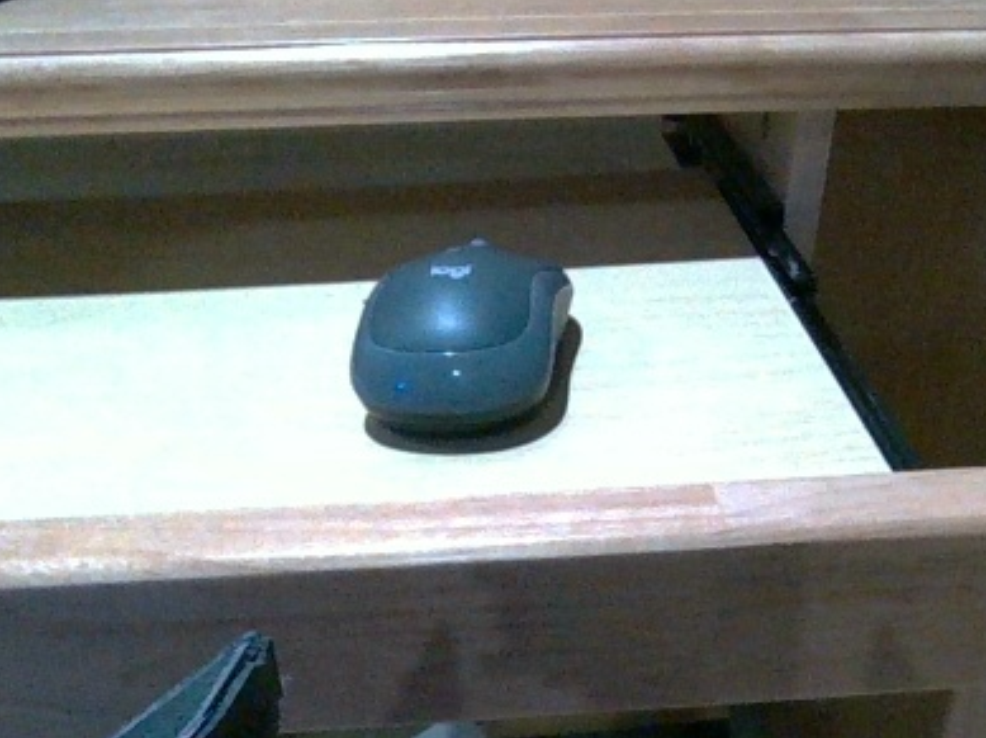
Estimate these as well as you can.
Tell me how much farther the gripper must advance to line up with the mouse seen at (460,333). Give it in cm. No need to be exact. 17
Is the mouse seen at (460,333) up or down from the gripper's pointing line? down
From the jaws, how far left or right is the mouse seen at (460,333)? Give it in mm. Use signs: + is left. 45
